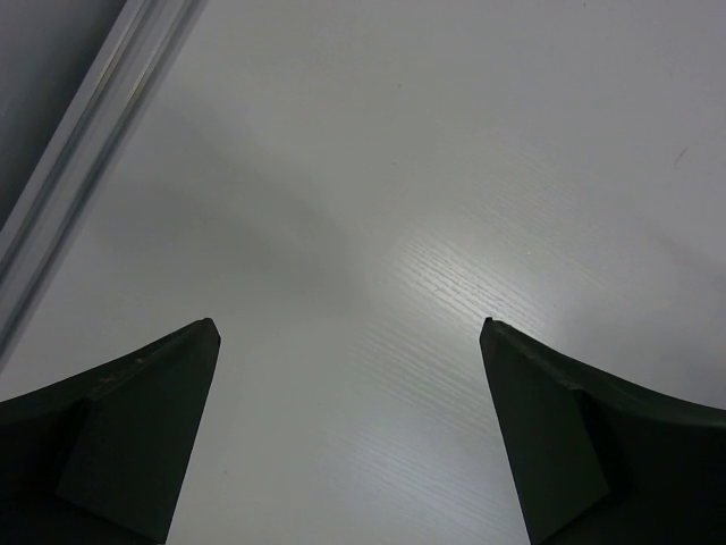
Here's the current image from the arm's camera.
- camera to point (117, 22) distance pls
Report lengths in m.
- Close to 0.297 meters.
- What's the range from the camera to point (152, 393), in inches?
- 4.1 inches from the camera.
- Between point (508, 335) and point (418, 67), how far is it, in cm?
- Straight line: 24.0 centimeters.
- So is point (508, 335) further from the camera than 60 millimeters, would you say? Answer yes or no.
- yes
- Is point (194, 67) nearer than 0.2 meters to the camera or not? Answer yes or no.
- no
